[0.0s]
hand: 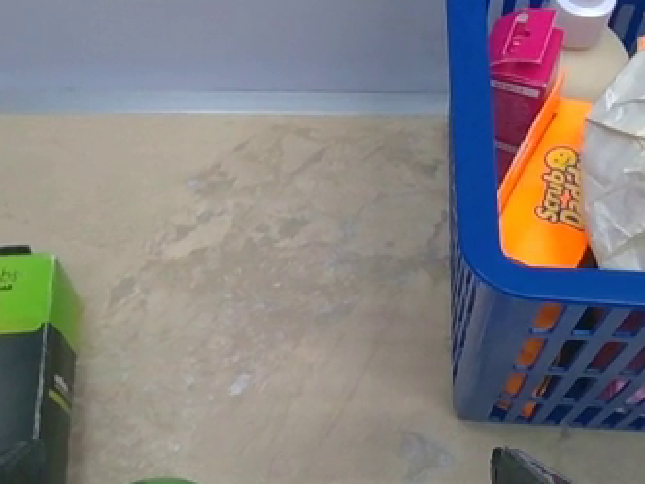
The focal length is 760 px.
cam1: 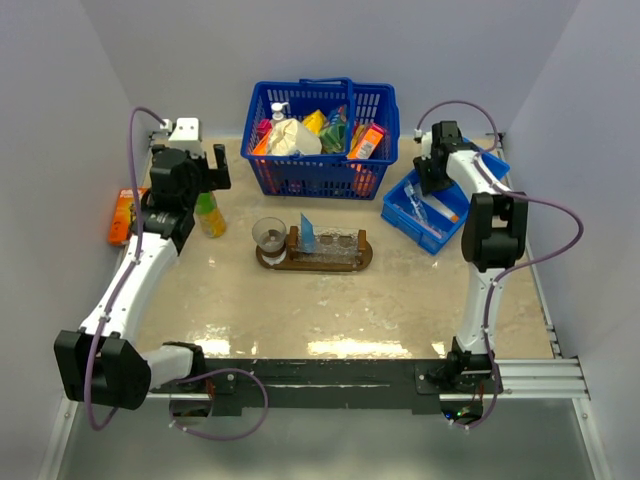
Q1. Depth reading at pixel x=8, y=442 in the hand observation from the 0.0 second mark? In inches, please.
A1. Roughly 14.1 inches from the viewpoint.

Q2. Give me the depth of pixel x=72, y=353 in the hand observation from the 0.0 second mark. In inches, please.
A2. About 16.7 inches.

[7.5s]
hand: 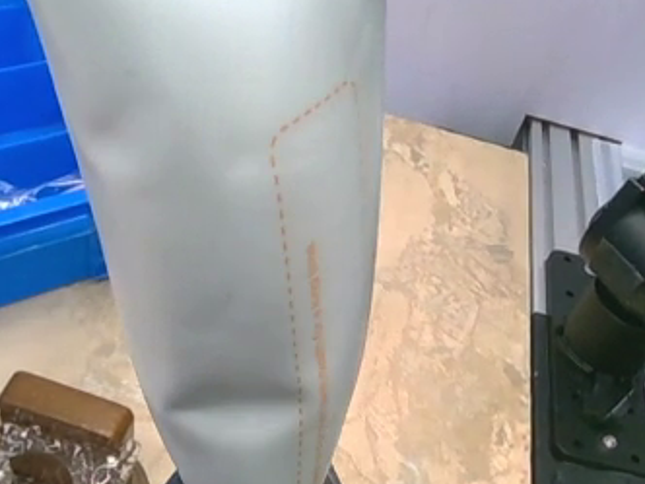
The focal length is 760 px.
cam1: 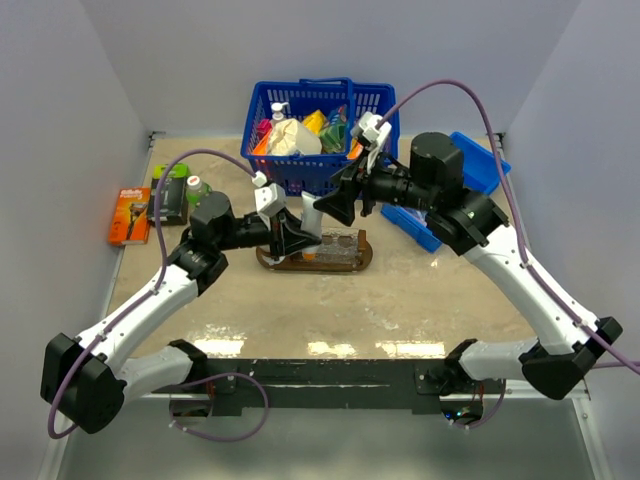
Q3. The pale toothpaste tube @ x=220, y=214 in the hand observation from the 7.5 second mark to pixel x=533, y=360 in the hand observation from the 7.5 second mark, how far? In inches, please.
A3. About 20.2 inches.

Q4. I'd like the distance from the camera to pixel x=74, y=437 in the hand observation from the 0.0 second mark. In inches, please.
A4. 16.3 inches or so.

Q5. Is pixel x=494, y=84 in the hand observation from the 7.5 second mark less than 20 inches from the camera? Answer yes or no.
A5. no

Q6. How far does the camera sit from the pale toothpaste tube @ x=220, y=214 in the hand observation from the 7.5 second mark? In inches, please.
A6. Around 2.6 inches.

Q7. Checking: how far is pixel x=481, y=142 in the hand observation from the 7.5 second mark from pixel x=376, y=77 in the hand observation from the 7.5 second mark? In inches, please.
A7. It comes to 26.8 inches.

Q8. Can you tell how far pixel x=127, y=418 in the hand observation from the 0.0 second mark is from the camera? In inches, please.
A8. Maybe 16.6 inches.

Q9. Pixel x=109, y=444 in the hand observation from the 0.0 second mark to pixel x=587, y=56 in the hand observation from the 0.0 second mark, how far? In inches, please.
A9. Approximately 12.7 inches.

